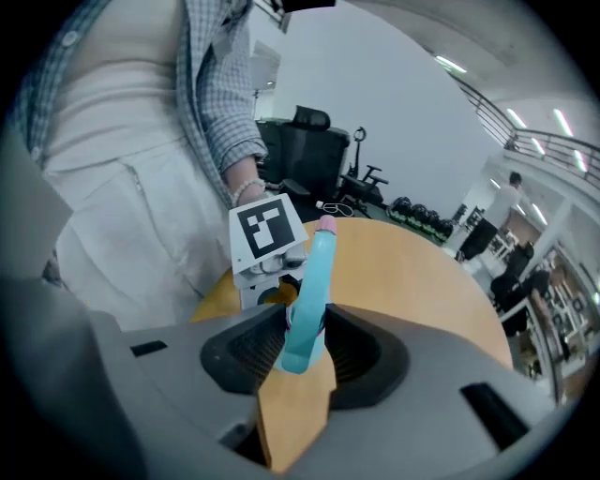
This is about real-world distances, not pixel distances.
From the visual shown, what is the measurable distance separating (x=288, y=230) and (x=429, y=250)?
64.7 cm

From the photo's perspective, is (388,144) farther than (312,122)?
Yes

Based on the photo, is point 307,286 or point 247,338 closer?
point 247,338

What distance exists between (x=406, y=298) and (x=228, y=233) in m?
0.440

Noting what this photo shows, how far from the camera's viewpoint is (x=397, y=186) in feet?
7.254

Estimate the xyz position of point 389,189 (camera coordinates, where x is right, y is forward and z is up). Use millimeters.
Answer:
(1596, 2297, 847)

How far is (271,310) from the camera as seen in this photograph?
0.092 meters

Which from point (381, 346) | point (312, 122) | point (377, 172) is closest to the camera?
point (381, 346)

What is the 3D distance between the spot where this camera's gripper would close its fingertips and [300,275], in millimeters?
80

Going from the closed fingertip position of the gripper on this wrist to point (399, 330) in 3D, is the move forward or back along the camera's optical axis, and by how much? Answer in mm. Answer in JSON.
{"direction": "back", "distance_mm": 50}

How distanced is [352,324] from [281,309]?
51 mm

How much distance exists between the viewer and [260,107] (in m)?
1.994

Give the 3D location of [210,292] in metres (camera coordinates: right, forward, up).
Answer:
(-0.182, 0.240, -0.113)

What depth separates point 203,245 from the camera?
0.689 ft

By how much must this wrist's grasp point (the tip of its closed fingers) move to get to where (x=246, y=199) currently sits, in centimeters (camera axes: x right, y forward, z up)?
(-8.0, 9.8, 10.9)

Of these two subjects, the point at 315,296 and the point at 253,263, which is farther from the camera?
the point at 253,263

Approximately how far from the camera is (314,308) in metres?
0.097

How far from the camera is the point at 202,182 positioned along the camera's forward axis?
186mm

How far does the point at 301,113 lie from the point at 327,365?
1.499 metres

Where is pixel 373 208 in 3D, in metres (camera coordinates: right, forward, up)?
(1.337, 2.480, 0.515)

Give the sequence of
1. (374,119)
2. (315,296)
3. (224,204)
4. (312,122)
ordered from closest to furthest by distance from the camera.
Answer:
(315,296)
(224,204)
(312,122)
(374,119)

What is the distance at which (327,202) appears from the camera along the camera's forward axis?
129.8cm

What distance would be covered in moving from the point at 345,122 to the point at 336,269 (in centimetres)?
240.3

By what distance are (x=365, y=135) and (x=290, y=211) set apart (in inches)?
81.68

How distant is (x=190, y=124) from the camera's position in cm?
12.5

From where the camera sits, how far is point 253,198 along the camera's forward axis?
20.6 centimetres

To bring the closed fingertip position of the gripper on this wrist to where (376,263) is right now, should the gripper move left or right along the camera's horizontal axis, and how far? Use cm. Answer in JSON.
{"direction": "right", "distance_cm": 21.6}
